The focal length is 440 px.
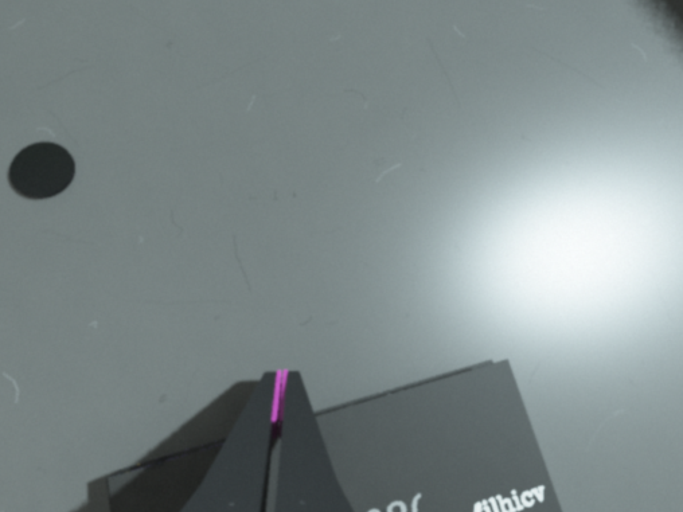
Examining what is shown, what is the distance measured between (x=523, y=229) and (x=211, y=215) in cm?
12.9

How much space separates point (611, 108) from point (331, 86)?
0.132m

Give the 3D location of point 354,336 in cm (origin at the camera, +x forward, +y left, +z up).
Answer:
(16.6, -0.5, -3.1)

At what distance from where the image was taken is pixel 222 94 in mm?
183

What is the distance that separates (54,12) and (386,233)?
0.171 metres

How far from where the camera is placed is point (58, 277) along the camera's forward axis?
155 millimetres

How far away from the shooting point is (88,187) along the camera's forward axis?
0.165 meters

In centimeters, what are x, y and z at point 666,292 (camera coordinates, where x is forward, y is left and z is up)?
(19.0, -13.6, -1.5)

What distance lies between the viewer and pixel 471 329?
0.569 ft

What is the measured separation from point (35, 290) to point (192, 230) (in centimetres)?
5.9

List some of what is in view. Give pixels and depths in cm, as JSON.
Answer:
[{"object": "coin", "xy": [42, 169], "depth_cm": 16.2}]

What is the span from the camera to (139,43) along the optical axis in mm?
183

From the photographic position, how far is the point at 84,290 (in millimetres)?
156

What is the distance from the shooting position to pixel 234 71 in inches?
7.33

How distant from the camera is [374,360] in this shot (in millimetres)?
165
